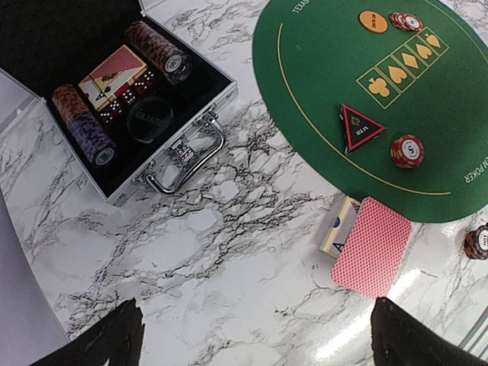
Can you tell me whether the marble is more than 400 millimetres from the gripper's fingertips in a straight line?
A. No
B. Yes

A.

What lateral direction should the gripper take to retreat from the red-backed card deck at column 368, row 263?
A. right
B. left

B.

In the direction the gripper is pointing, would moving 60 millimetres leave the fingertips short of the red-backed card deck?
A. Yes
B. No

A.

